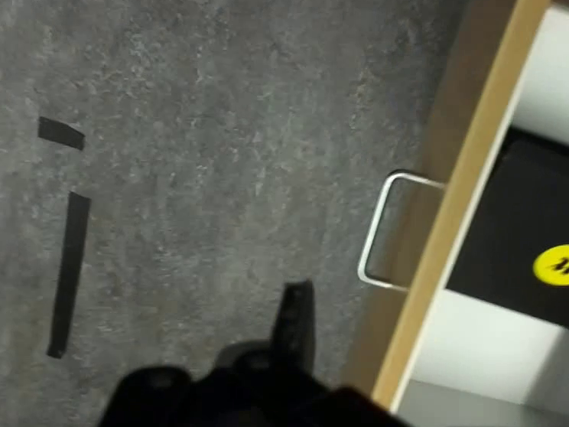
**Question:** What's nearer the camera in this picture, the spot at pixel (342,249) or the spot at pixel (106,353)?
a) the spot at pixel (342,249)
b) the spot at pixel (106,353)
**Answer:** a) the spot at pixel (342,249)

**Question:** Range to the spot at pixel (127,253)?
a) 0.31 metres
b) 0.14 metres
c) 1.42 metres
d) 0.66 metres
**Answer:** c) 1.42 metres

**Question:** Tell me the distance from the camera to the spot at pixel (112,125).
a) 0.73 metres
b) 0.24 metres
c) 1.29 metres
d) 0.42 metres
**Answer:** c) 1.29 metres

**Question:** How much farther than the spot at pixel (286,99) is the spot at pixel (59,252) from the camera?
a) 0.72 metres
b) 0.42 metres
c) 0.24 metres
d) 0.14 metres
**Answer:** c) 0.24 metres

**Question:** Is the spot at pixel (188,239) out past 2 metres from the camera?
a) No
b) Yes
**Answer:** a) No

